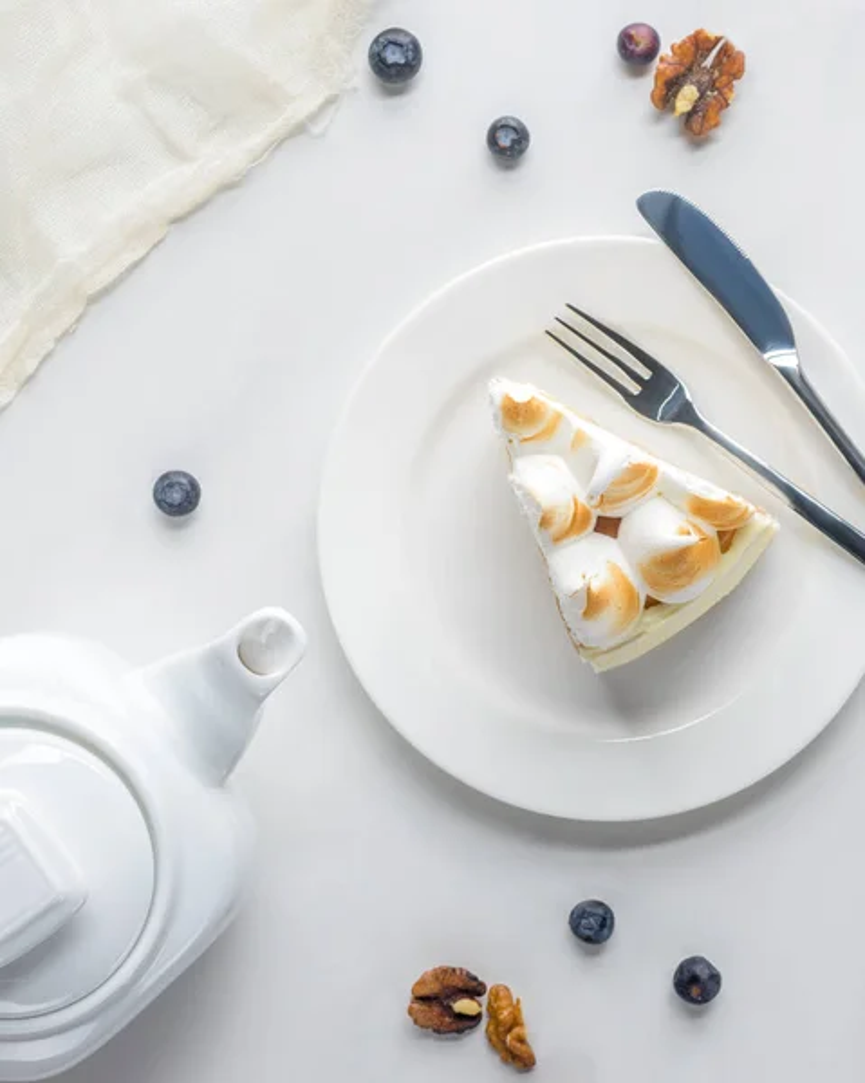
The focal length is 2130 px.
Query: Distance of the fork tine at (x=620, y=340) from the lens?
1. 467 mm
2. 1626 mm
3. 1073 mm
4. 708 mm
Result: 4.
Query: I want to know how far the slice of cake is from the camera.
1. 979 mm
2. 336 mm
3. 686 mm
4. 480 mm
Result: 3.
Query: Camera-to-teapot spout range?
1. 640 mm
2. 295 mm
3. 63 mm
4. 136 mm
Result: 1.
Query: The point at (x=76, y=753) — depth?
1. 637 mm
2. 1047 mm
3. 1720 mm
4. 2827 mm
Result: 1.
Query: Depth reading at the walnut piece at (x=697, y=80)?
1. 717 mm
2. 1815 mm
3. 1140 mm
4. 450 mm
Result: 1.
